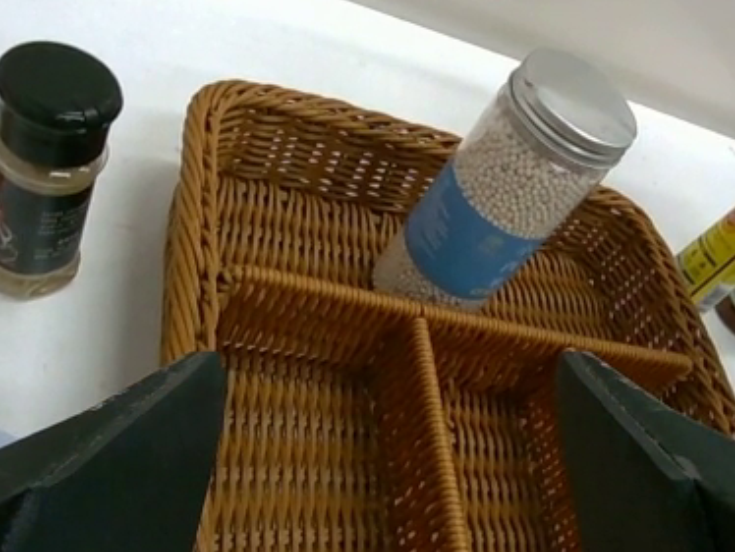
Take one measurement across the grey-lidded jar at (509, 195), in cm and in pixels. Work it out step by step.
Physical span ≈ 5.5 cm
Opposite edges: (455, 155), (554, 229)
Apparent span = sqrt((554 - 455)^2 + (229 - 155)^2) = 124 px
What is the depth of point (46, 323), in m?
0.32
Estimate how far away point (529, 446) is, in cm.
38.8
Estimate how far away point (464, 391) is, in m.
0.39
